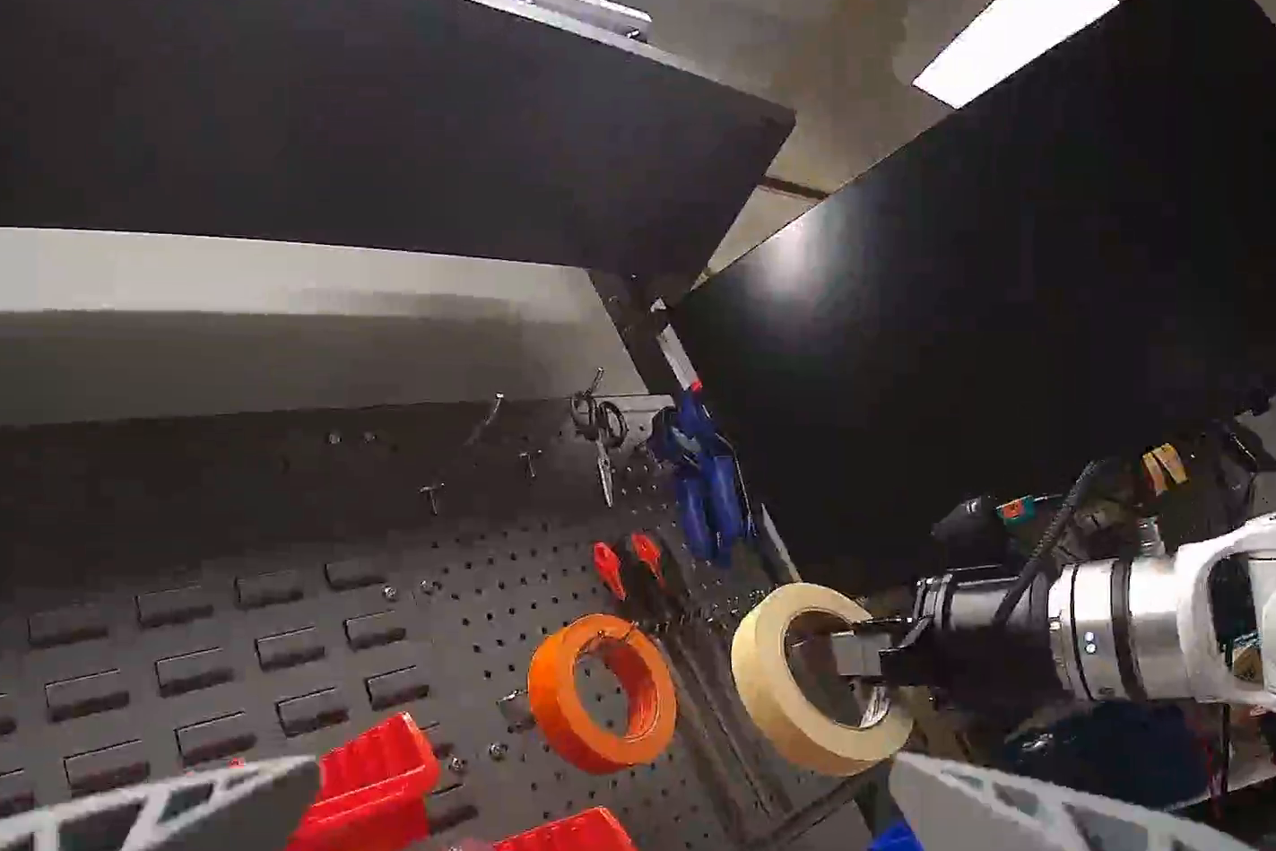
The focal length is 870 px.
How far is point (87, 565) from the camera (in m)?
0.586
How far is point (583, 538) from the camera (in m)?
0.881
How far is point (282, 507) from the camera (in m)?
0.700
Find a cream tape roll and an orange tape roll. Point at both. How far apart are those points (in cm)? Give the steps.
Cream tape roll: pixel (753, 674), depth ≈ 48.5 cm
Orange tape roll: pixel (550, 686), depth ≈ 63.5 cm
Difference across the image ≈ 12.7 cm
Depth difference = 63.5 - 48.5 = 15.0 cm
Total distance = sqrt(difference across the image^2 + depth difference^2) = sqrt(12.7^2 + 15.0^2) = 19.7 cm
